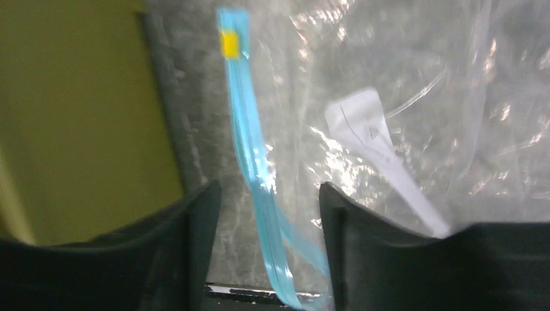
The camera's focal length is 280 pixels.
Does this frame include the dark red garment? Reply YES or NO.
NO.

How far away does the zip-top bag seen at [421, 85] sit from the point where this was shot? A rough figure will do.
214 millimetres.

